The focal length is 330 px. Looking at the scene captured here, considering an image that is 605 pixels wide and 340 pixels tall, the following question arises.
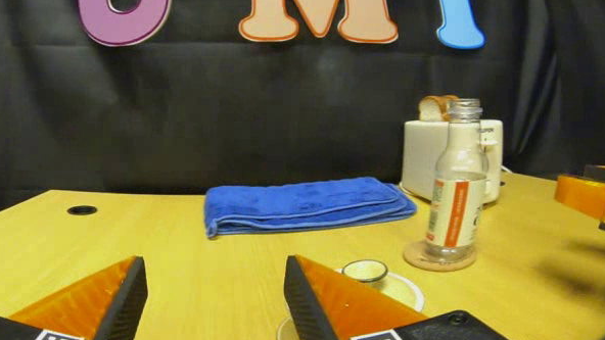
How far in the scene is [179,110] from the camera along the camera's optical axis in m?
0.584

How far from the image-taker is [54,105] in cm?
50.4

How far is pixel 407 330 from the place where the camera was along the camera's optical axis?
0.087 m

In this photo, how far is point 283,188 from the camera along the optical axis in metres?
0.617

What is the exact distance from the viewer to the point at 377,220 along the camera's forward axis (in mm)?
491

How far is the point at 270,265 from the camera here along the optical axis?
35.2cm

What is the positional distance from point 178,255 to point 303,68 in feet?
1.484

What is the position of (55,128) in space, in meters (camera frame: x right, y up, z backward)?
(-0.493, 0.081, -0.519)

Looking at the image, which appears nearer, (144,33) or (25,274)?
(25,274)

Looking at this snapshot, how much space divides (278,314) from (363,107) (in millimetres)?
515

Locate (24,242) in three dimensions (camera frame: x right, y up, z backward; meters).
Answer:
(-0.330, -0.124, -0.290)

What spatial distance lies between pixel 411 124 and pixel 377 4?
0.968ft

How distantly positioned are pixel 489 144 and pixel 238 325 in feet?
1.466

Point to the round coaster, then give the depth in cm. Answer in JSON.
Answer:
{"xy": [438, 257], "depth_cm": 33.1}

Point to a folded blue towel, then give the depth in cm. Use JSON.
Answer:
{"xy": [307, 205], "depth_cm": 52.7}

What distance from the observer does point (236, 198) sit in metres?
0.530

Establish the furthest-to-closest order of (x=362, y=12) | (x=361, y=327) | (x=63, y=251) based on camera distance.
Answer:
1. (x=362, y=12)
2. (x=63, y=251)
3. (x=361, y=327)

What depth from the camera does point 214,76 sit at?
58.0 cm
